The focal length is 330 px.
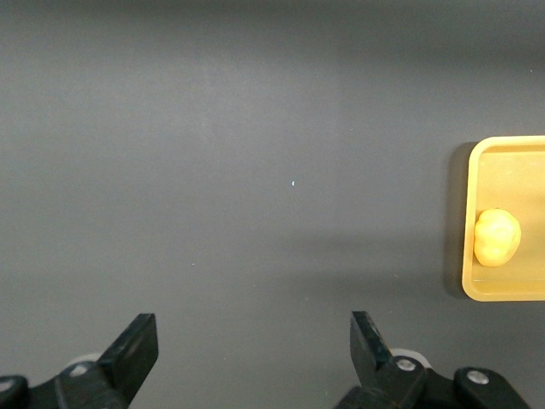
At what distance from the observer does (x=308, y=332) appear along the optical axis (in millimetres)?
584

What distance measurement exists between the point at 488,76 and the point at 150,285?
2.137 ft

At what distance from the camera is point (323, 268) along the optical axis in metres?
0.566

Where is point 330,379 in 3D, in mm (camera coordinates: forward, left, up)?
(596, -104, -317)

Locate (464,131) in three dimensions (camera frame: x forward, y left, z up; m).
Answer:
(0.525, -0.306, 0.117)

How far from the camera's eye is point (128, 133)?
0.545m

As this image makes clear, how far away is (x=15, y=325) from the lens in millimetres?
603

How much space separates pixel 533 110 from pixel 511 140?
0.074m

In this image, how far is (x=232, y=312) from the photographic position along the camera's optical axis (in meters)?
0.584

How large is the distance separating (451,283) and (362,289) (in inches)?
5.95

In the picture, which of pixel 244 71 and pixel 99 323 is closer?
pixel 244 71

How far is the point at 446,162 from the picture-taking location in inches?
20.97

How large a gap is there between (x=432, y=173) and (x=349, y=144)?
0.144 meters

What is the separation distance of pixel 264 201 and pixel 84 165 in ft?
1.008

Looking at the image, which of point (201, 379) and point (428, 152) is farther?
point (201, 379)

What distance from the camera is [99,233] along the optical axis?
0.572 metres

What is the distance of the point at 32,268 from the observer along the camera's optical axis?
23.05 inches

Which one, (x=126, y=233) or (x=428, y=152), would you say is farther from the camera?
(x=126, y=233)

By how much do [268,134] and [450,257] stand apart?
14.48 inches

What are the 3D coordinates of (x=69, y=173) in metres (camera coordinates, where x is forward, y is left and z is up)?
(0.559, 0.342, 0.051)

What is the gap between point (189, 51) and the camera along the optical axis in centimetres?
52.4
